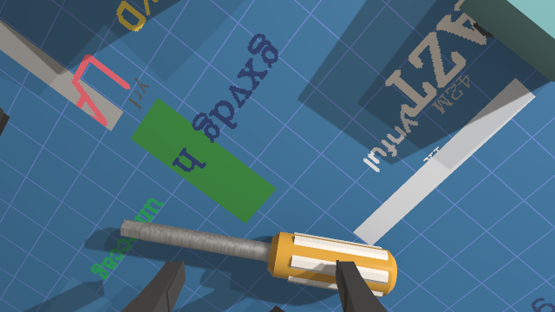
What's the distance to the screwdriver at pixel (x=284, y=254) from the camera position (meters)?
About 0.150 meters.

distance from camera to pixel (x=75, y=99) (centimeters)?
About 15.6 centimeters.

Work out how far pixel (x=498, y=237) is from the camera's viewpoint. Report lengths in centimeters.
About 16.0 centimeters.

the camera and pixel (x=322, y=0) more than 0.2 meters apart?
No.

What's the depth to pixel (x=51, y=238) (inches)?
About 7.2 inches.

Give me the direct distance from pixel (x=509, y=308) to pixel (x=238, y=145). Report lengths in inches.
About 6.3 inches.

